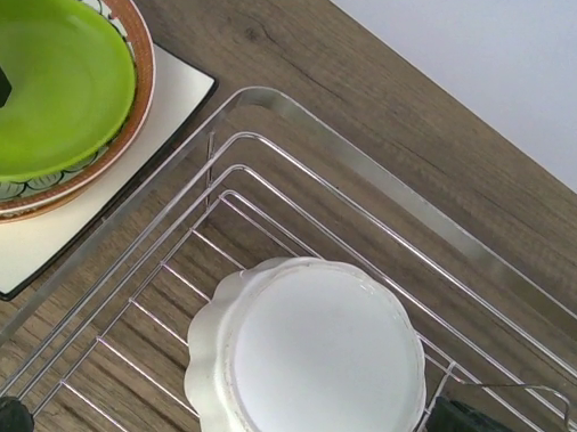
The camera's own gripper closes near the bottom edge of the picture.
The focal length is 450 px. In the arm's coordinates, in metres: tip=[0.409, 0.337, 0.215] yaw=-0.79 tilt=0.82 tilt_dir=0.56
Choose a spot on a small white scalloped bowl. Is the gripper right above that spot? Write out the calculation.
Small white scalloped bowl: pixel (313, 374)
Where the gripper would land: (159, 428)
Gap right in the image ~ 0.071 m
Gap up in the image ~ 0.026 m
Image right, in the arm's axes = (cos(yaw), sin(yaw)) = (cos(-0.79), sin(-0.79)) = (0.704, -0.710)
Image up, in the arm's axes = (-sin(yaw), cos(yaw)) = (0.710, 0.704)
Move = gap right * image right + gap up * image up = 0.071 * (0.704, -0.710) + 0.026 * (0.710, 0.704) = (0.068, -0.032) m
Target = tip + move = (0.409, 0.337) + (0.068, -0.032) = (0.477, 0.305) m
Distance to move = sqrt(0.068**2 + (-0.032)**2) = 0.075 m
Lined up (within 0.02 m)? 0.075 >= 0.02, so no
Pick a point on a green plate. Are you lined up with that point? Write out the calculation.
Green plate: pixel (31, 95)
Where the gripper would land: (159, 428)
Gap right in the image ~ -0.096 m
Gap up in the image ~ 0.199 m
Image right, in the arm's axes = (cos(yaw), sin(yaw)) = (cos(-0.79), sin(-0.79)) = (0.704, -0.710)
Image up, in the arm's axes = (-sin(yaw), cos(yaw)) = (0.710, 0.704)
Move = gap right * image right + gap up * image up = -0.096 * (0.704, -0.710) + 0.199 * (0.710, 0.704) = (0.074, 0.208) m
Target = tip + move = (0.409, 0.337) + (0.074, 0.208) = (0.483, 0.545) m
Distance to move = sqrt(0.074**2 + 0.208**2) = 0.221 m
Lined up (within 0.02 m)? 0.221 >= 0.02, so no
